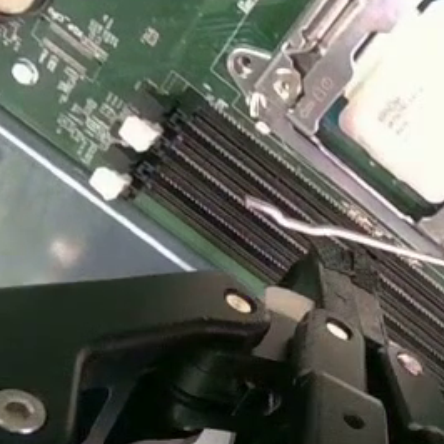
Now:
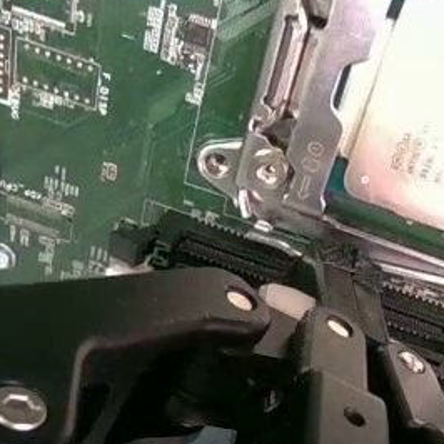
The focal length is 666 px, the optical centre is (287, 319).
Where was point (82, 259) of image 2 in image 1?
[97, 100]
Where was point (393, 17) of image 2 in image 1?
[420, 10]
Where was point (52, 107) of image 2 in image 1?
out of view
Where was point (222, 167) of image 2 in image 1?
[246, 69]
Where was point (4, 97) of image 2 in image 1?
out of view
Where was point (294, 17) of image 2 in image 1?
out of view
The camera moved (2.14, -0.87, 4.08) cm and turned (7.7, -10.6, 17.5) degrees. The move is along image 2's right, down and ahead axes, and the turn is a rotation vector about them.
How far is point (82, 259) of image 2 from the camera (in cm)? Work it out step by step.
Match in image 1: (97, 100)
Lens distortion: small
Without the rotation = (97, 100) rotated by (-7.7, 10.6, -17.5) degrees = (187, 245)
Shift in x = 187 - 82 = 105 px
Pixels from centre = 187 - 287 = -100 px
Depth = (focal length * move right - pixels from centre * move ahead) / shift = (666 * 2.14 - (-100) * 4.08) / 105 = (1425.24 - (-408)) / 105 = 1833.24 / 105 = 17.5 cm
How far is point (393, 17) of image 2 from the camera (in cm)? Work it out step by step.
Match in image 1: (420, 10)
Lens distortion: small
Without the rotation = (420, 10) rotated by (-7.7, 10.6, -17.5) degrees = (454, 59)
Shift in x = 454 - 393 = 61 px
Pixels from centre = 454 - 287 = 167 px
Depth = (focal length * move right - pixels from centre * move ahead) / shift = (666 * 2.14 - 167 * 4.08) / 61 = (1425.24 - 681.36) / 61 = 743.88 / 61 = 12.2 cm
